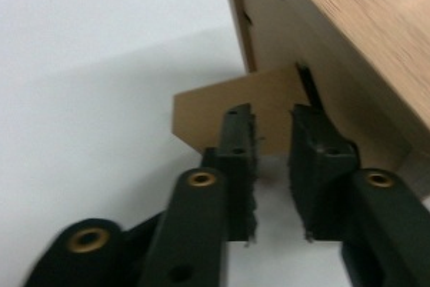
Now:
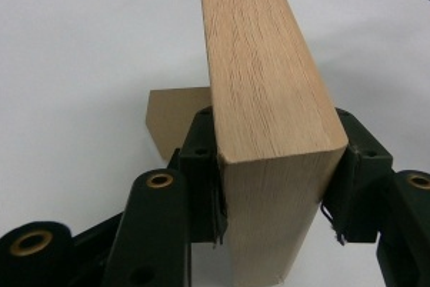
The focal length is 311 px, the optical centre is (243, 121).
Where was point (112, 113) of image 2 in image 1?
[178, 70]
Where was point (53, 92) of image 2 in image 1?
[116, 45]
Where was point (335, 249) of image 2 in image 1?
hidden
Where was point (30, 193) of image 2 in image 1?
[108, 145]
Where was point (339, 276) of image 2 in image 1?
hidden
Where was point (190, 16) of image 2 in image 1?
out of view
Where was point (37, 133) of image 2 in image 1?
[106, 86]
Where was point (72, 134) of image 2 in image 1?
[141, 89]
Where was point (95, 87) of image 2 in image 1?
[157, 43]
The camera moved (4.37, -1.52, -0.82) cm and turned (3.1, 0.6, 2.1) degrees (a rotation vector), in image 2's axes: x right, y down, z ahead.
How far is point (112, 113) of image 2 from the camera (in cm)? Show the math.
In image 1: (178, 70)
Lens distortion: small
With the camera's turn undone = (178, 70) rotated by (-3.1, -0.6, -2.1) degrees = (174, 90)
Parallax in x = 174 - 112 = 62 px
Pixels from centre = 174 - 243 = -69 px
Depth = (focal length * move right - pixels from centre * move ahead) / parallax = (311 * 4.37 - (-69) * (-0.82)) / 62 = (1359.07 - 56.58) / 62 = 1302.49 / 62 = 21.0 cm
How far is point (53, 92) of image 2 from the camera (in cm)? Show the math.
In image 1: (116, 45)
Lens distortion: small
With the camera's turn undone = (116, 45) rotated by (-3.1, -0.6, -2.1) degrees = (111, 67)
Parallax in x = 111 - 53 = 58 px
Pixels from centre = 111 - 243 = -132 px
Depth = (focal length * move right - pixels from centre * move ahead) / parallax = (311 * 4.37 - (-132) * (-0.82)) / 58 = (1359.07 - 108.24) / 58 = 1250.83 / 58 = 21.6 cm
